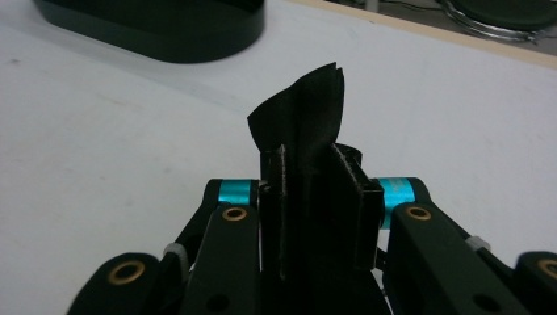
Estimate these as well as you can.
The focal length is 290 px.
Query: Could you estimate how far pixel (120, 177) is from the camera? A rough figure will do.
Result: 8 inches
Query: How far does pixel (465, 208) lie from the point of view of this shot? A rough figure will do.
Result: 8 inches
Query: Depth check: is pixel (63, 67) in front of pixel (321, 13) from the camera's point of view? Reply YES or NO.
Result: YES
Query: How do pixel (380, 198) and pixel (25, 176) compare, which is closer to the camera?
Result: Pixel (380, 198)
Query: Please tell me the depth of pixel (516, 131) as seen from the camera. A rough figure will do.
Result: 9 inches
Query: What's the 3D distance pixel (25, 176) to pixel (321, 13)? A rough figure will do.
Result: 13 inches
